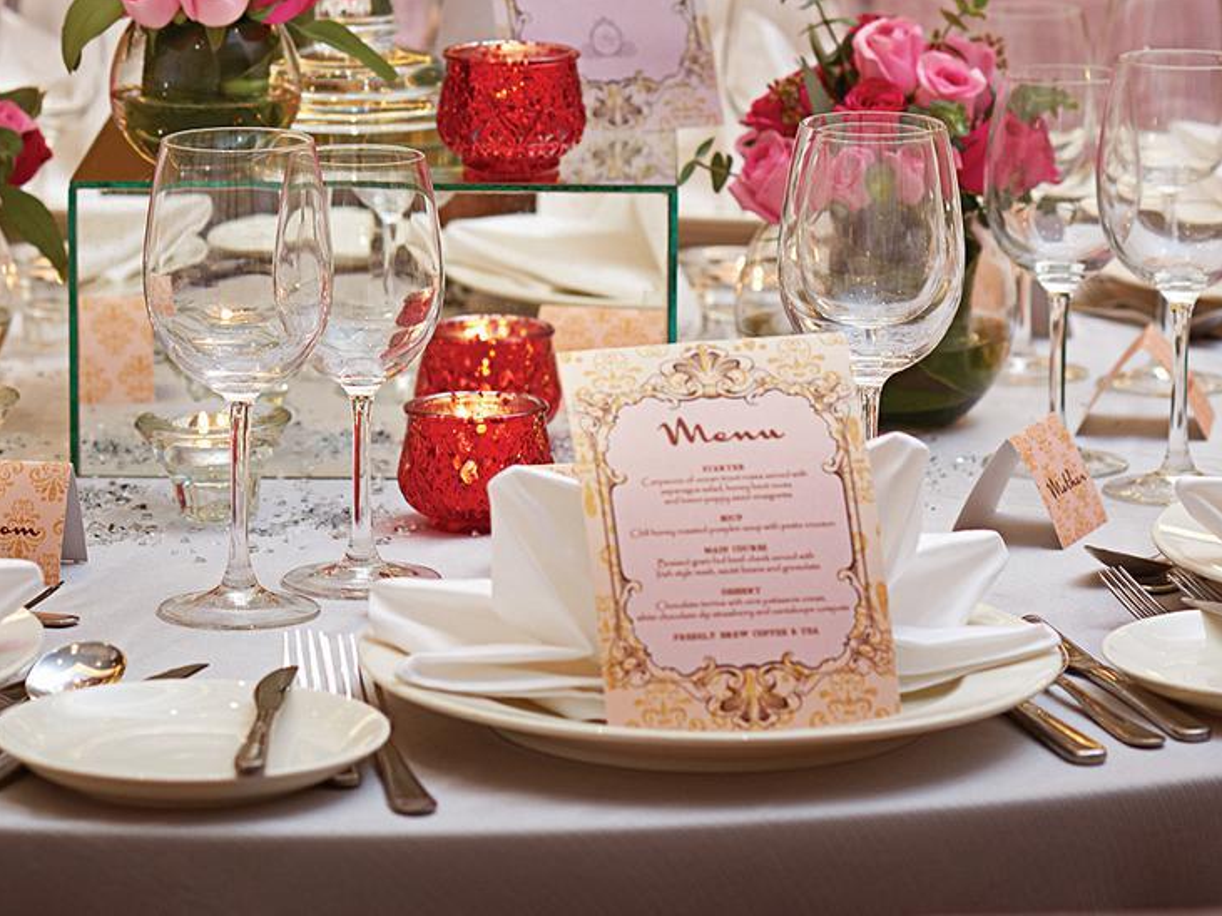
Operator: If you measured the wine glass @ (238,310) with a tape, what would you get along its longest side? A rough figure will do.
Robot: 0.2 meters.
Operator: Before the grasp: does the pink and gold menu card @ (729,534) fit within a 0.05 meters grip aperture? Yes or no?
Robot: No.
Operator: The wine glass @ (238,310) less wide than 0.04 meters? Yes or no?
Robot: No.
